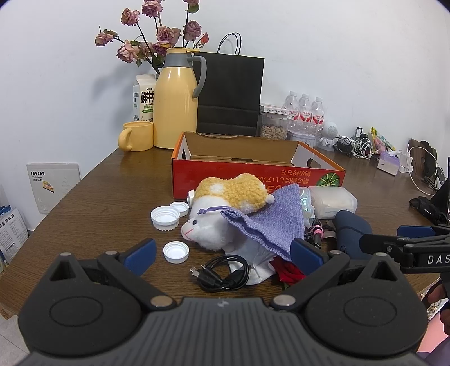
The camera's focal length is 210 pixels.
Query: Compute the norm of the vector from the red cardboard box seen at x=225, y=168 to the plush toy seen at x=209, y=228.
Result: about 12.9 centimeters
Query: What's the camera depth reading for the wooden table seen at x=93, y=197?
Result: about 33.0 centimeters
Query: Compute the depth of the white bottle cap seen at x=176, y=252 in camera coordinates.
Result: about 23.2 centimeters
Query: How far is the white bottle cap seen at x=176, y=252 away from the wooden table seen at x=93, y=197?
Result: about 21.5 centimeters
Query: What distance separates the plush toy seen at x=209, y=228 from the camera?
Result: about 22.8 centimeters
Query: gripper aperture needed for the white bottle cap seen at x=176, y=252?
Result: about 3.1 centimeters
